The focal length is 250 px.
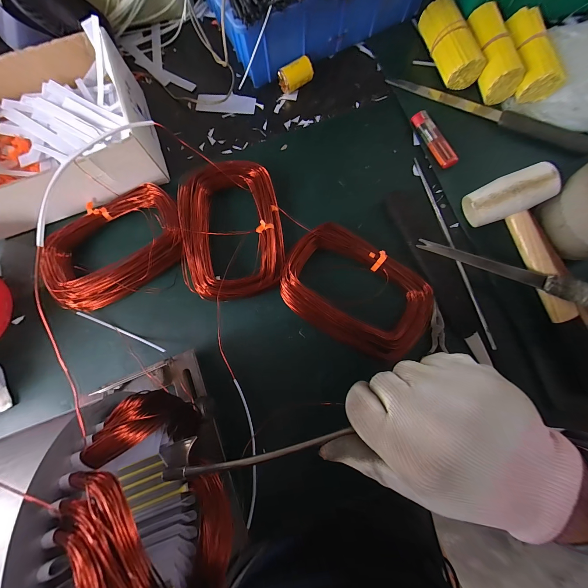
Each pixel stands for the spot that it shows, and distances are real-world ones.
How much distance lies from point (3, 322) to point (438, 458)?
478 mm

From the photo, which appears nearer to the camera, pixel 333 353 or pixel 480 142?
pixel 333 353

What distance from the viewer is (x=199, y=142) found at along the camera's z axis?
369 mm

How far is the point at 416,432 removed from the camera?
144mm

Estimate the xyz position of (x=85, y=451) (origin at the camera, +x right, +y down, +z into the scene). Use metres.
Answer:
(-0.113, 0.085, 0.138)

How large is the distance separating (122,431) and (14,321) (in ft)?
1.00

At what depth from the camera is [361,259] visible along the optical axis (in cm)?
31.2

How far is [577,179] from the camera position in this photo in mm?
269

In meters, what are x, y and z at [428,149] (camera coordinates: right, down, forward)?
(0.183, -0.196, 0.345)

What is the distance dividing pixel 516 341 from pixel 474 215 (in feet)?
0.53

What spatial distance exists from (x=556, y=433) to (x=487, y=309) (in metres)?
0.22

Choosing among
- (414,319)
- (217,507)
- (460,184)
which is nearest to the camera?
(217,507)

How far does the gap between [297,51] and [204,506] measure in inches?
21.49

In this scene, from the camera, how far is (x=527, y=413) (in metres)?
0.16

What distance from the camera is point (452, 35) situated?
33.6 centimetres

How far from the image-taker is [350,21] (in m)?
0.36

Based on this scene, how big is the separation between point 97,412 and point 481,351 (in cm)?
37.5

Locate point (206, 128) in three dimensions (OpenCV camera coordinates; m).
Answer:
(-0.129, -0.243, 0.375)

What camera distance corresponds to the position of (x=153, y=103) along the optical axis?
1.276 ft

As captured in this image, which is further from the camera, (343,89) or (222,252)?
(343,89)

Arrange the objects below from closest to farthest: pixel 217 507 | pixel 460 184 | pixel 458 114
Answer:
pixel 217 507
pixel 460 184
pixel 458 114

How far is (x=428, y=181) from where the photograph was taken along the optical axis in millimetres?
343

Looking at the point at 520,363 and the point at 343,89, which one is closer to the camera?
the point at 520,363
